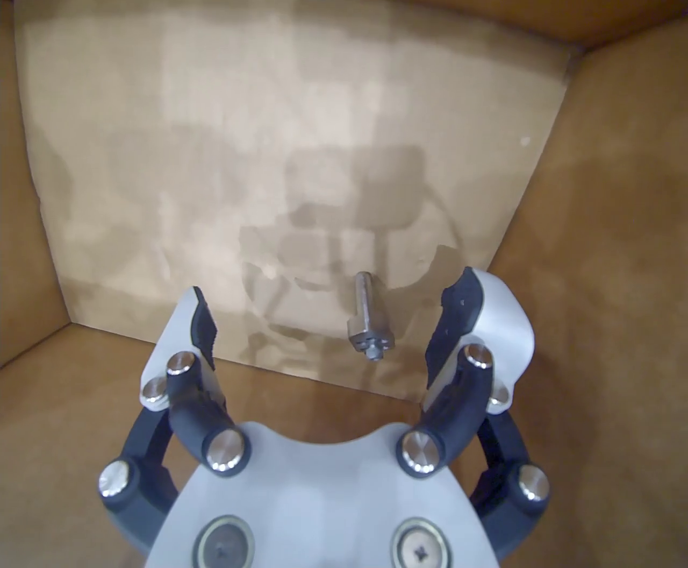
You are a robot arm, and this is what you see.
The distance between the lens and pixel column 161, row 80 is 12.0 centimeters.
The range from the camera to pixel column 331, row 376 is 19.1 centimeters.
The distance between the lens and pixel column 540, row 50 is 9.9 centimeters.
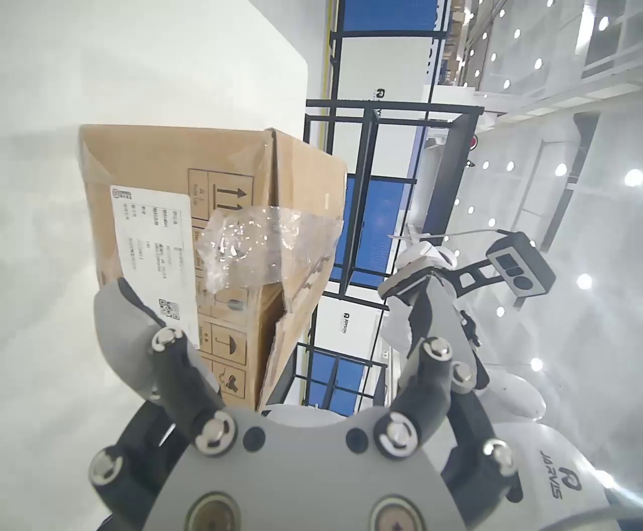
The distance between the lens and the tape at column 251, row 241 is 15.5 centimeters.
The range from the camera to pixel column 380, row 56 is 235.5 centimeters.
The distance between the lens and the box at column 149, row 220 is 17.6 centimeters.
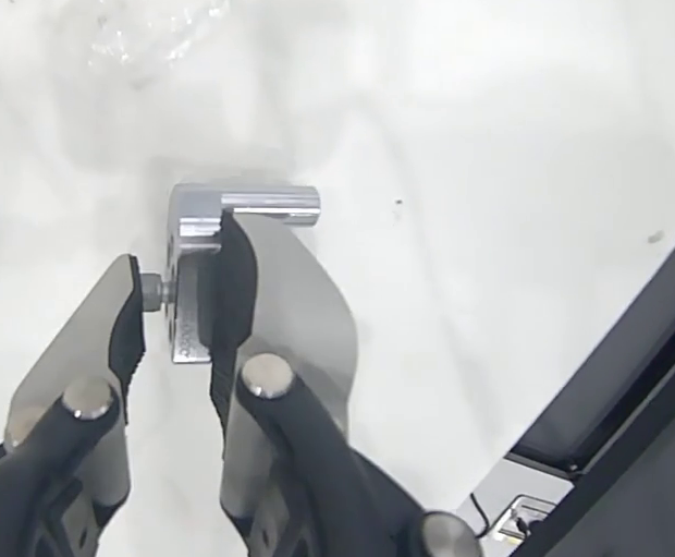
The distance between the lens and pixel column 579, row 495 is 51.0 centimeters.
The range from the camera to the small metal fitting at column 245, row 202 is 12.3 centimeters.
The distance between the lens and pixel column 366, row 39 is 11.9 centimeters.
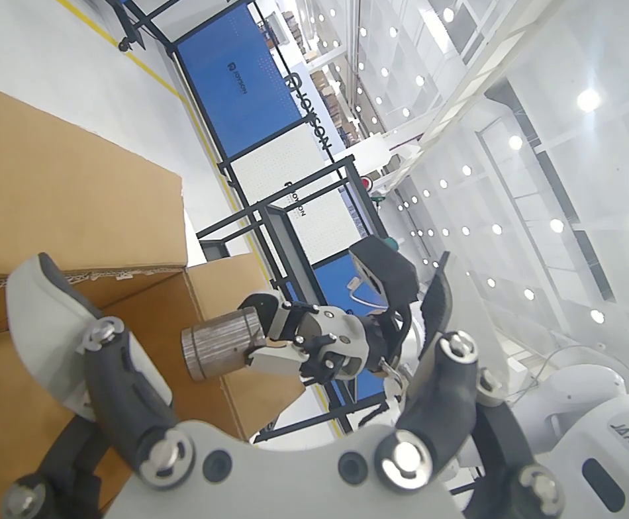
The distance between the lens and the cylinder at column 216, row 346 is 27.9 centimeters.
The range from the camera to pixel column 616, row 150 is 379.9 centimeters.
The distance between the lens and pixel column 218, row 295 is 42.9 centimeters.
